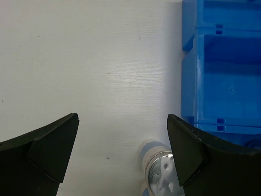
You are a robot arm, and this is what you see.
the silver-capped shaker seen at (161, 175) fingertip range (inches):
3.8
